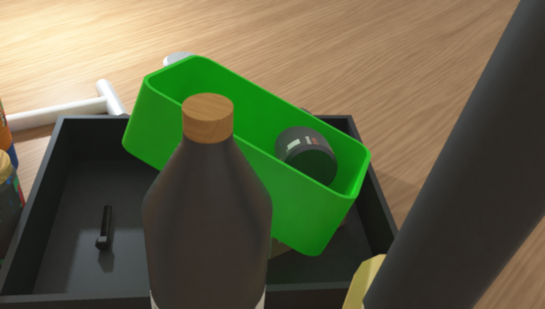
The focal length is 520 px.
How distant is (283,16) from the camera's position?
119.8cm

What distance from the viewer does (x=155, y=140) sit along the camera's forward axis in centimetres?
53.6

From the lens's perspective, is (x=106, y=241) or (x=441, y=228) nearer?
(x=441, y=228)

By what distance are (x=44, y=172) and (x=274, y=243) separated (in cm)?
27.8

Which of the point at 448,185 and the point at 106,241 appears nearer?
the point at 448,185

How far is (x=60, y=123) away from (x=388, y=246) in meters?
0.441

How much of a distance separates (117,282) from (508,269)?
0.462 metres

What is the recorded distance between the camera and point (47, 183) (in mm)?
617

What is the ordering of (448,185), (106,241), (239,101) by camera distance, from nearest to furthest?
(448,185) → (106,241) → (239,101)

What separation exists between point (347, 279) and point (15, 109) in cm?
58.3

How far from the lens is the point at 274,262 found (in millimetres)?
617

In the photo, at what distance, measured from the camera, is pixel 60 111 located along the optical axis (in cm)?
79.7

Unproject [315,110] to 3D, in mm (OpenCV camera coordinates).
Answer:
(73, -75, 892)

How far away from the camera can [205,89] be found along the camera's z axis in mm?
660

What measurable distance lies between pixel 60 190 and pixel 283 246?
296 millimetres

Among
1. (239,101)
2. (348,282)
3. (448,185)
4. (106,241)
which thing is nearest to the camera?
(448,185)

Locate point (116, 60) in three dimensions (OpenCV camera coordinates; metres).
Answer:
(-0.291, -0.176, 0.981)

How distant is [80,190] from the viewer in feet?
2.266

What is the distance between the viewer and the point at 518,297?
0.606 metres

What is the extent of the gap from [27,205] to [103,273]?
111 millimetres

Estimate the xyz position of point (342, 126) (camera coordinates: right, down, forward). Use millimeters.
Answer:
(101, -40, 751)

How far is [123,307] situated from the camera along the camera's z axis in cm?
48.7

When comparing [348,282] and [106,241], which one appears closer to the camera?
[348,282]
